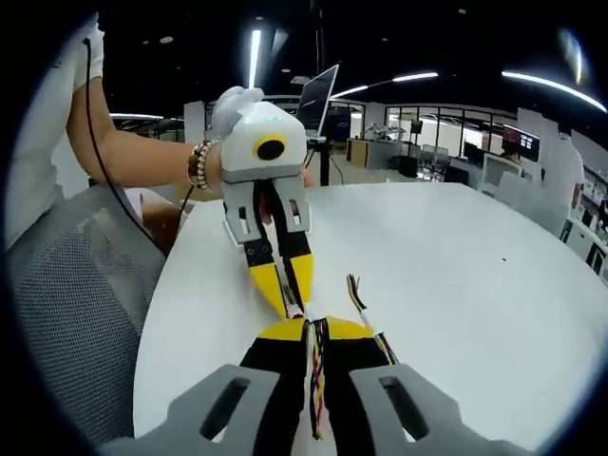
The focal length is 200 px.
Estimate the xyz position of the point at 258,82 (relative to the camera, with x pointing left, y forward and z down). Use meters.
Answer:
(1.431, 4.219, -4.039)

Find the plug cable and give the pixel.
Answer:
(316, 380)

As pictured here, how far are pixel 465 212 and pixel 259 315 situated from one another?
1.966 feet

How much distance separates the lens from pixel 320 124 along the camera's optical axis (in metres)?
0.514

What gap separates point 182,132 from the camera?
480.6 cm

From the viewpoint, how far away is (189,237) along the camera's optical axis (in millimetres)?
336

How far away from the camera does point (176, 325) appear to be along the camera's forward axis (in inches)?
6.63

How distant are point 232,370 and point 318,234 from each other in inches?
11.99

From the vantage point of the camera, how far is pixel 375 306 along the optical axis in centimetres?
20.6

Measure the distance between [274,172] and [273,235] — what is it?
0.178 m

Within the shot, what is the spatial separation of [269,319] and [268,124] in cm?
18.1

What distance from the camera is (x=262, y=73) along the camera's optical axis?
12.344 ft

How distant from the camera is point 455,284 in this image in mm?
224

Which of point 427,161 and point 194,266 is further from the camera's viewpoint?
point 427,161

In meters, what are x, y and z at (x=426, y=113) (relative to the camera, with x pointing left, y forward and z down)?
(-3.350, 4.447, -3.444)

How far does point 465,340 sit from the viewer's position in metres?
0.145

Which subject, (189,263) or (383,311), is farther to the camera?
(189,263)

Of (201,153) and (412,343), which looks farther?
(201,153)
